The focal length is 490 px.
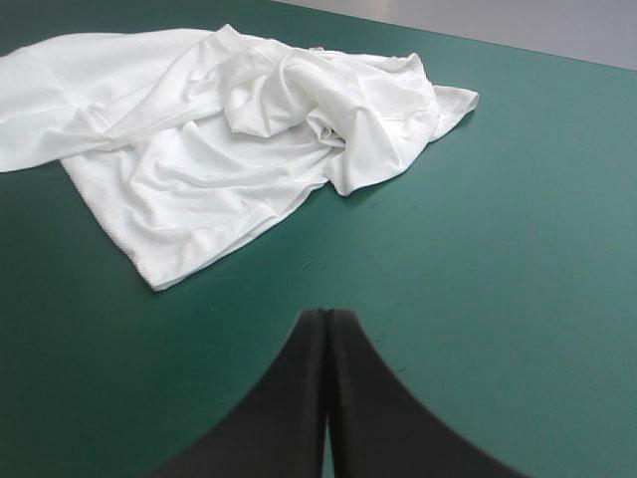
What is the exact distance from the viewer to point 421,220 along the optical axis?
40.8 cm

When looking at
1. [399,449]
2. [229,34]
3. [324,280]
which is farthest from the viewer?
[229,34]

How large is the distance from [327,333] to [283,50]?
45.6cm

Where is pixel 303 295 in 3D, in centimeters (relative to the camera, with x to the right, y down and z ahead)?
(-1.0, 5.5, 34.3)

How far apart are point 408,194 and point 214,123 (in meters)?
0.206

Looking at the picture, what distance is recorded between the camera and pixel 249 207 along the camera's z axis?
403 mm

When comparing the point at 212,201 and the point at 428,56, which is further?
the point at 428,56

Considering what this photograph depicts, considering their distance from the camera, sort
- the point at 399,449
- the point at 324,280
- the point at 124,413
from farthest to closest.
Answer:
the point at 324,280
the point at 124,413
the point at 399,449

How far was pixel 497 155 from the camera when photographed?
484 mm

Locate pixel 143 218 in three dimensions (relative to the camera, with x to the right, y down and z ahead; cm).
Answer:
(-13.6, 0.2, 38.5)

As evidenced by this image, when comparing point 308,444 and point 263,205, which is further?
point 263,205

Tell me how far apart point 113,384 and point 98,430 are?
27mm

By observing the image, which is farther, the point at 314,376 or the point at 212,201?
the point at 212,201

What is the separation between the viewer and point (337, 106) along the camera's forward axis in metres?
0.450

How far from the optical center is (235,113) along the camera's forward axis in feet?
1.581

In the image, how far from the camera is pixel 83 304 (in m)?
0.326

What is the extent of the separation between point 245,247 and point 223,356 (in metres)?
0.094

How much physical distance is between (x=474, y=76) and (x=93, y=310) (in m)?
0.504

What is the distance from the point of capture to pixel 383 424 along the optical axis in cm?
7.2

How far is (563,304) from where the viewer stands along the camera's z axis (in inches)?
13.85

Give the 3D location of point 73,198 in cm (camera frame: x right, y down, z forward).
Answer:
(-19.8, -1.4, 40.2)

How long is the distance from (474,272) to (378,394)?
308 millimetres

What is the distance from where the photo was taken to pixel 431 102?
0.516 m
